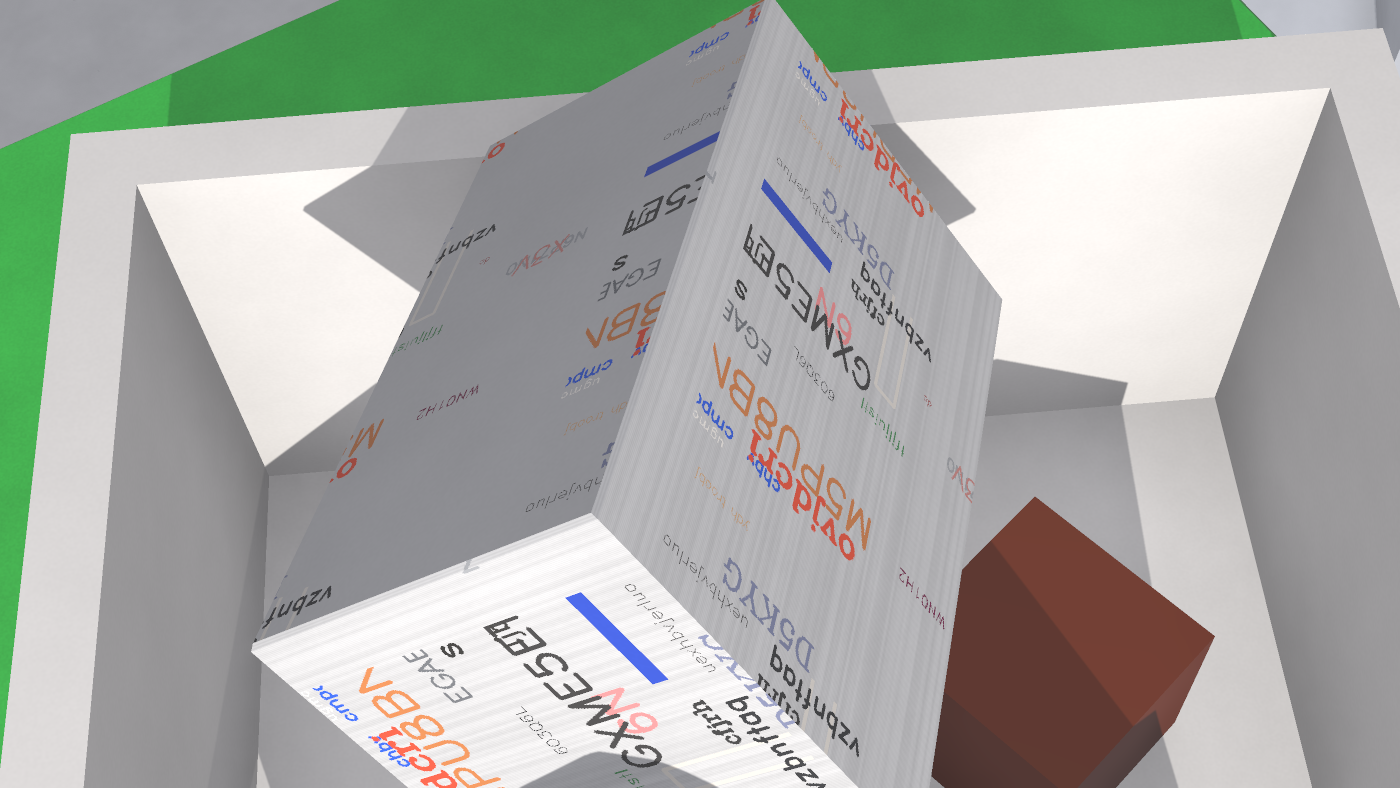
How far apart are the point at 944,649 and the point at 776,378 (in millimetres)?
54

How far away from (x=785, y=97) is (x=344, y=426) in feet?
0.56

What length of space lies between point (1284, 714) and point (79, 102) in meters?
1.46

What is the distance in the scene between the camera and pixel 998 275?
0.43 m

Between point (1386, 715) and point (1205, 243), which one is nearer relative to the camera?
point (1386, 715)

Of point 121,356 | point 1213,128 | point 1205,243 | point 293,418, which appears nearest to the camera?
point 121,356

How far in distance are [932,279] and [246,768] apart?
189mm

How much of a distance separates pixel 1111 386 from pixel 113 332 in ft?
0.77

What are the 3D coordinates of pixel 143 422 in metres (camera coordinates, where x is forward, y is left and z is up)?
(0.371, 0.105, -0.005)

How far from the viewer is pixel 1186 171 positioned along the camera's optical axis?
403 millimetres

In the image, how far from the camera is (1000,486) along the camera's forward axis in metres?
0.47

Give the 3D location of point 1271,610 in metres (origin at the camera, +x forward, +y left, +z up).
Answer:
(0.451, -0.131, -0.050)

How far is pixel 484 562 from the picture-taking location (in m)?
0.27

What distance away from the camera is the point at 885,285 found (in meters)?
0.34

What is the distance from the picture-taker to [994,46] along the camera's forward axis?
21.56 inches

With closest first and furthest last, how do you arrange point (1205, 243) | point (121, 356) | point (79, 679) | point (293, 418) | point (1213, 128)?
point (79, 679) < point (121, 356) < point (1213, 128) < point (1205, 243) < point (293, 418)

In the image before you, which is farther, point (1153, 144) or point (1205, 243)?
point (1205, 243)

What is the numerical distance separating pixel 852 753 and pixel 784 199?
0.305 feet

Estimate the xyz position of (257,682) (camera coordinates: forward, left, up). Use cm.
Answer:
(44.9, 10.1, -6.6)

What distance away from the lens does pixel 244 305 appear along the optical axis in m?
0.42

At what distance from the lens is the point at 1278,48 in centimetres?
38.9

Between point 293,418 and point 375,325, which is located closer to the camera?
point 375,325

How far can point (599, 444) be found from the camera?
268 mm
